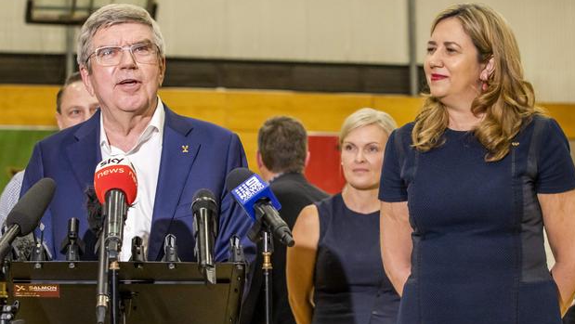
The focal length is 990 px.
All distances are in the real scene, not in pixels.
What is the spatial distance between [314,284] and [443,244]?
1602mm

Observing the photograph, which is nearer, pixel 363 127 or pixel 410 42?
pixel 363 127

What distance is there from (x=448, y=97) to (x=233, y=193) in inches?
31.2

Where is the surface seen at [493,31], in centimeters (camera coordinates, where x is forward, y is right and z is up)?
(304, 63, 40)

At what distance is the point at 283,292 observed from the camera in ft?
16.6

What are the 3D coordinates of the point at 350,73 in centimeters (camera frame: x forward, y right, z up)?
(1151, 73, 102)

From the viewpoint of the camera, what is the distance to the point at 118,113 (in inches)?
130

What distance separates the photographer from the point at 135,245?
8.90ft

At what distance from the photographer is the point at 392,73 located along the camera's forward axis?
11.6 metres

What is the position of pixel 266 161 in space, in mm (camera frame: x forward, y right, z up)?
(5594, -120, 5)

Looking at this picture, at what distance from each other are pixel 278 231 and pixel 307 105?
8250 millimetres

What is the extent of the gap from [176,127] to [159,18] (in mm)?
7888

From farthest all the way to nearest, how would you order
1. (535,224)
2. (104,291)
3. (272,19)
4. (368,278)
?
(272,19), (368,278), (535,224), (104,291)

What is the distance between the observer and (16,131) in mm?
10067

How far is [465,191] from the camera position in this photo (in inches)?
114

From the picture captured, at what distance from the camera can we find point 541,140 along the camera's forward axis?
293 cm

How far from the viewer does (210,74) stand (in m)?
11.1

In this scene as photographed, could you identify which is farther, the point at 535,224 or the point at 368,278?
the point at 368,278

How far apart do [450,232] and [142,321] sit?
3.05 ft

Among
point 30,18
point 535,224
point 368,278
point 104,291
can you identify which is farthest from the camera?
point 30,18

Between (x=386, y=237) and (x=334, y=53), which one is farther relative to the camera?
(x=334, y=53)

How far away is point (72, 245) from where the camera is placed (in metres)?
2.87

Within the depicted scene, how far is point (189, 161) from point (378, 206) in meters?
1.39
